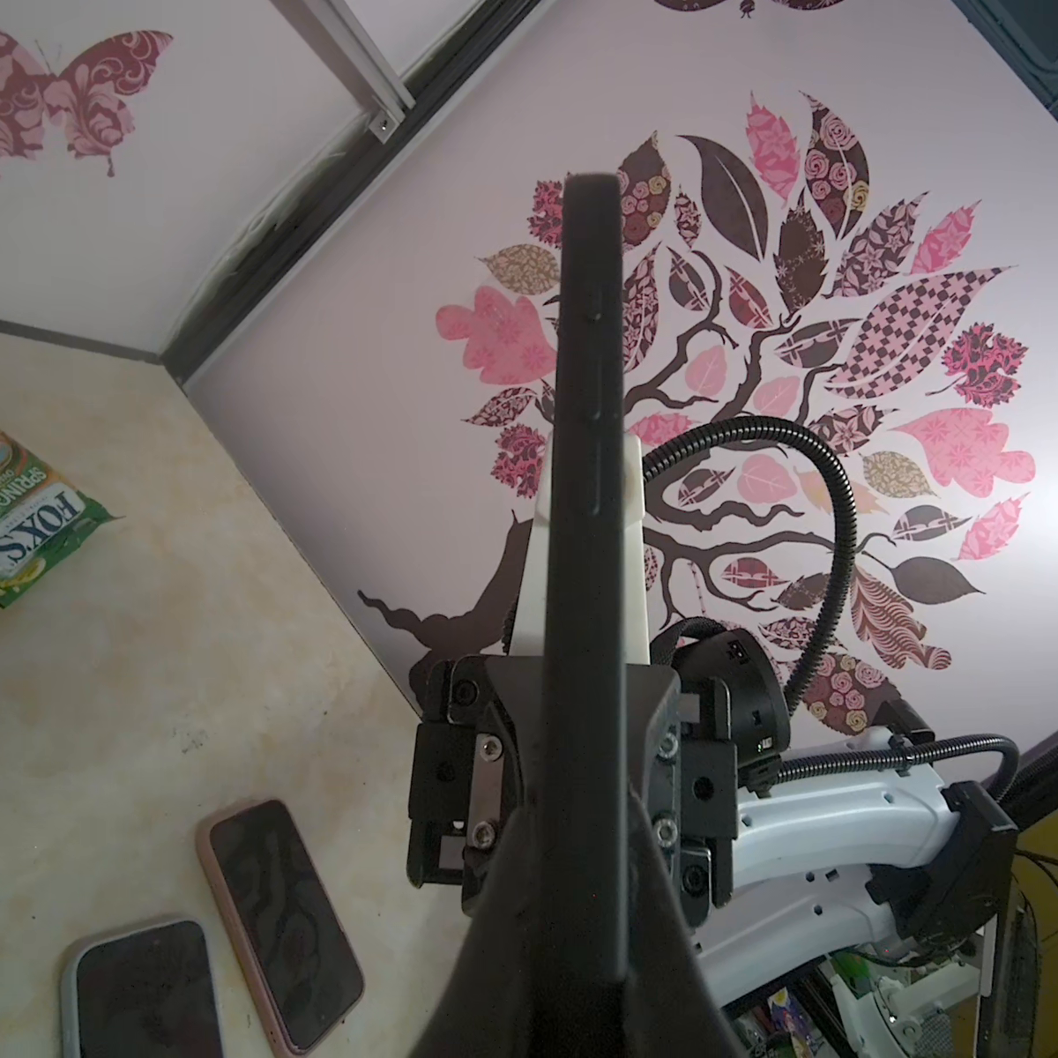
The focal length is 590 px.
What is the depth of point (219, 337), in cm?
78.9
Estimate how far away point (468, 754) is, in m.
0.187
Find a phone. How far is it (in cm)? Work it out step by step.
Location: (303, 975)
Endpoints: (233, 945), (330, 906)
Size in the image = √((330 - 233)² + (945 - 906)²) = 105 px
Real size ≈ 6.9 cm
Distance = focal length × real size / size in the image = 590 × 6.9 / 105 = 38.8 cm
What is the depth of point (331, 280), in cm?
77.5
